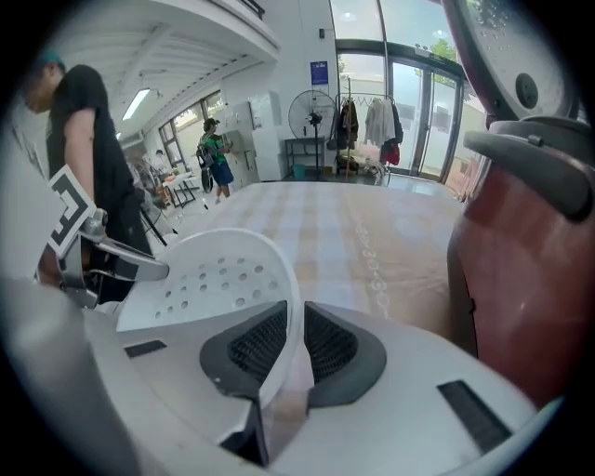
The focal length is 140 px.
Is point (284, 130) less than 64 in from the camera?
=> No
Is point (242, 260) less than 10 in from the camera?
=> Yes
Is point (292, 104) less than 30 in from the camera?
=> No
